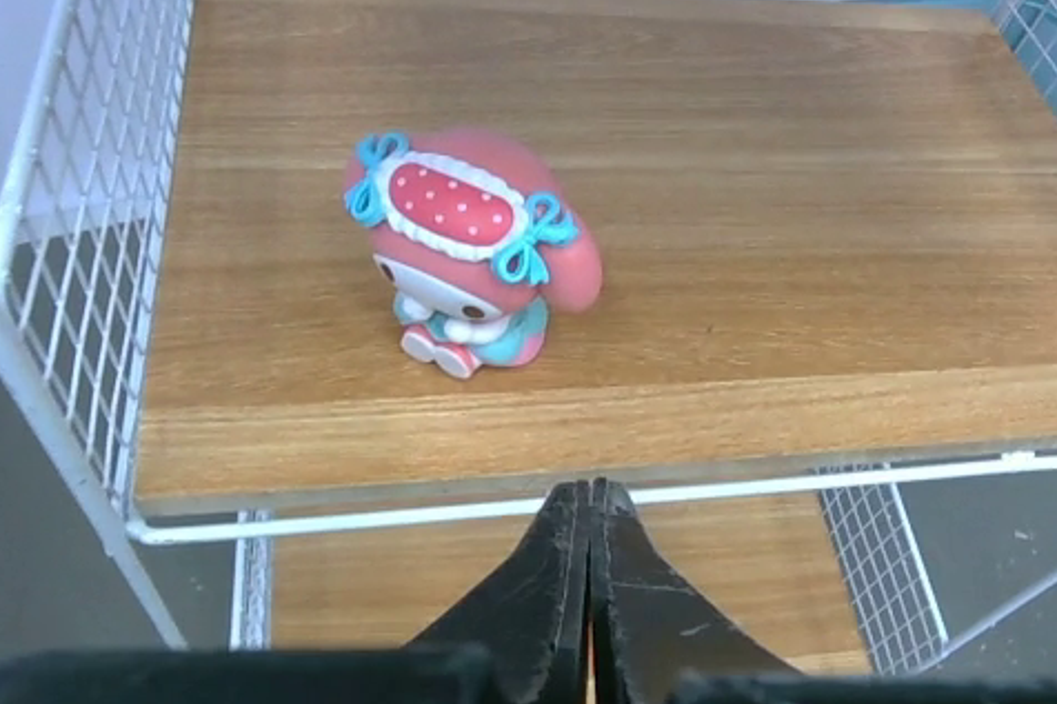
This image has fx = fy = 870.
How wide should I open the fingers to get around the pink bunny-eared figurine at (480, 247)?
4.0 cm.
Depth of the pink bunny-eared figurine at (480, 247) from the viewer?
16.8 cm.
